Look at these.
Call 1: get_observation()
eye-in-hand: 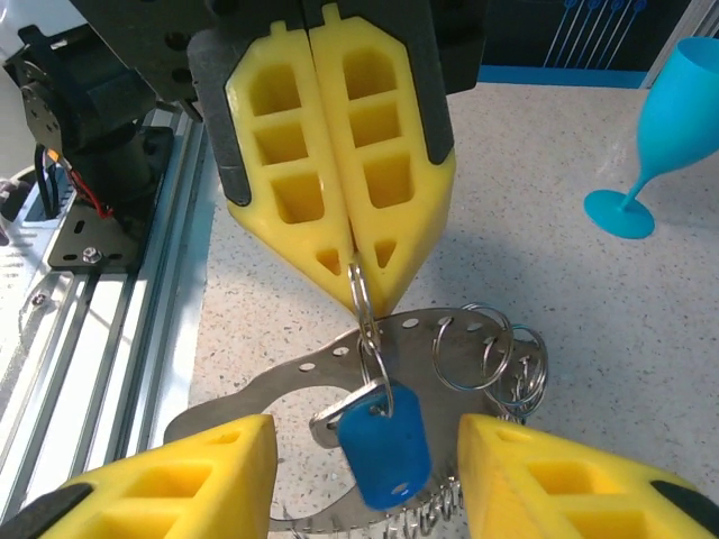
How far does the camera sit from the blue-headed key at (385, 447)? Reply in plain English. Measured from the camera, the blue-headed key at (385, 447) is 0.100 metres away.
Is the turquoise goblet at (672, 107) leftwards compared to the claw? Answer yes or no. No
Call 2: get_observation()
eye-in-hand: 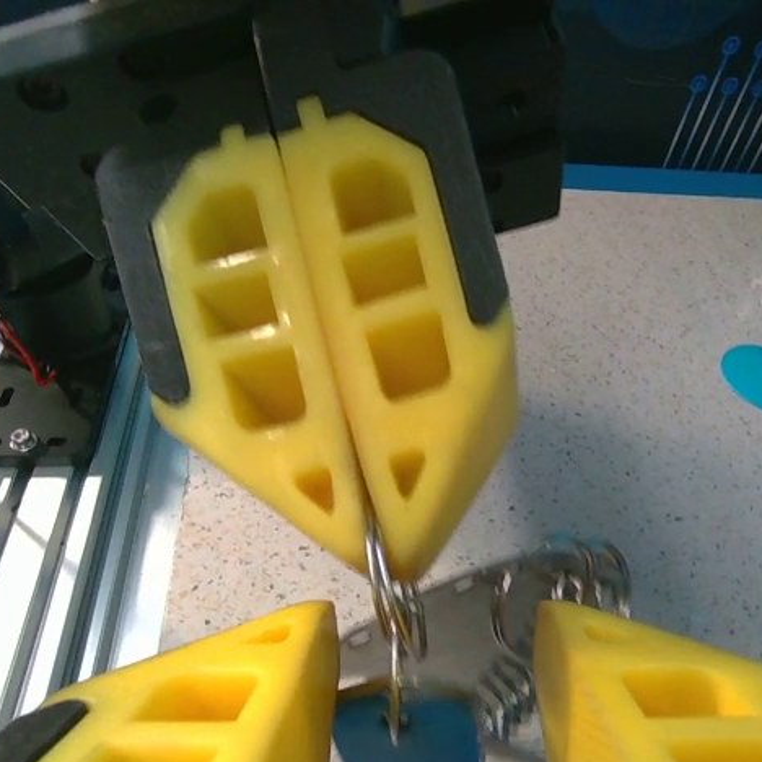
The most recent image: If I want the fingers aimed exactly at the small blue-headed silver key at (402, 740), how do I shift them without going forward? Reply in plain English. To aim the arm at the small blue-headed silver key at (402, 740), jog it 0.005 metres left and 0.023 metres down.
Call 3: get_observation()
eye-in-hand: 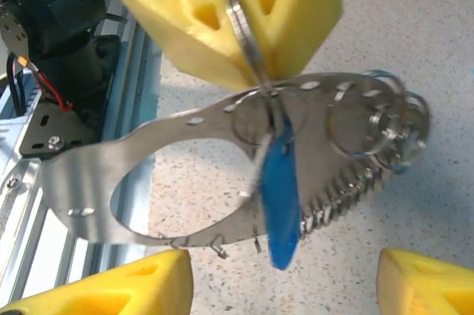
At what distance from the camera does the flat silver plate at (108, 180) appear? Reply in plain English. From the lens, the flat silver plate at (108, 180) is about 0.100 metres away.
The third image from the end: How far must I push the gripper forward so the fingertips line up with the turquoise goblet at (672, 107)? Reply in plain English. The fingertips would come level with the turquoise goblet at (672, 107) after a forward move of 0.312 metres.
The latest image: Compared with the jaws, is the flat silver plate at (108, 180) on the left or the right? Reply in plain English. For alignment with the flat silver plate at (108, 180), the direction of travel is left.
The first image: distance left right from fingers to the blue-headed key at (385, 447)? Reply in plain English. Laterally, the blue-headed key at (385, 447) lies away from the gripper tips by 0.004 metres right.
